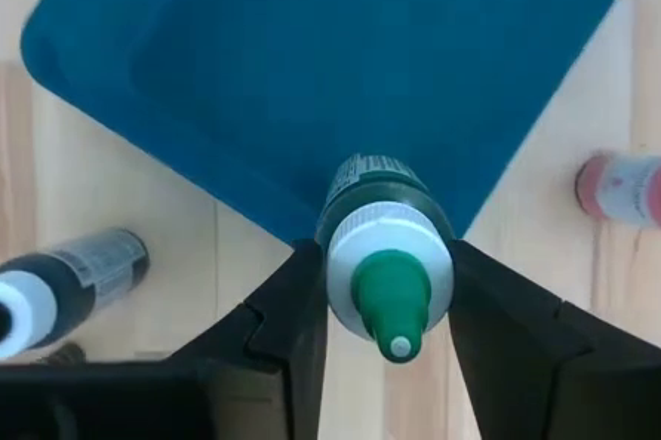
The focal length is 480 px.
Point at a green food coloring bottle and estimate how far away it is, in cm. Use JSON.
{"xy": [386, 270], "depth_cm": 9.2}
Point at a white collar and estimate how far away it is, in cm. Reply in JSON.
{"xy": [353, 260], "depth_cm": 9.6}
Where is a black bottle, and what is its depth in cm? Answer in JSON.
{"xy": [27, 295], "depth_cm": 15.9}
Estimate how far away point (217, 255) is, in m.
0.253
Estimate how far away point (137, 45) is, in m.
0.244
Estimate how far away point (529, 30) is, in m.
0.251
